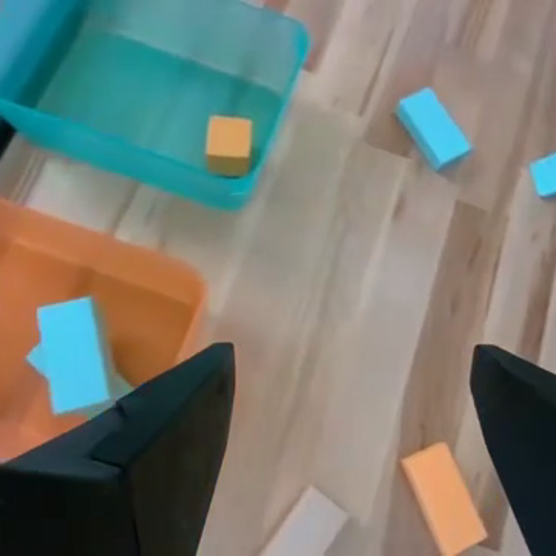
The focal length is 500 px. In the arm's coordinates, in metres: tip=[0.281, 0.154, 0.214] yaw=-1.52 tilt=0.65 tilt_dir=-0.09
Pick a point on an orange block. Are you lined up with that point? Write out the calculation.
Orange block: at (227, 142)
Going straight down, the gripper lands at: (298, 414)
Offset right in the picture ≈ -0.051 m
Offset up in the picture ≈ 0.176 m
Picture right, in the arm's axes = (cos(yaw), sin(yaw)) = (cos(-1.52), sin(-1.52)) = (0.051, -0.999)
Picture up, in the arm's axes = (-sin(yaw), cos(yaw)) = (0.999, 0.051)
Move = offset right × picture right + offset up × picture up = -0.051 × (0.051, -0.999) + 0.176 × (0.999, 0.051) = (0.173, 0.060) m
Goal = tip + move = (0.281, 0.154) + (0.173, 0.060) = (0.454, 0.214) m
Length of the move = √(0.173² + 0.060²) = 0.183 m
Lined up (within 0.02 m)? 0.183 ≥ 0.02, so no
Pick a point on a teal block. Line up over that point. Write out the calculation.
Teal block: at (71, 352)
Going straight down, the gripper lands at: (298, 414)
Offset right in the picture ≈ -0.129 m
Offset up in the picture ≈ 0.031 m
Picture right, in the arm's axes = (cos(yaw), sin(yaw)) = (cos(-1.52), sin(-1.52)) = (0.051, -0.999)
Picture up, in the arm's axes = (-sin(yaw), cos(yaw)) = (0.999, 0.051)
Move = offset right × picture right + offset up × picture up = -0.129 × (0.051, -0.999) + 0.031 × (0.999, 0.051) = (0.024, 0.130) m
Goal = tip + move = (0.281, 0.154) + (0.024, 0.130) = (0.305, 0.284) m
Length of the move = √(0.024² + 0.130²) = 0.132 m
Lined up already (within 0.02 m)? 0.132 ≥ 0.02, so no
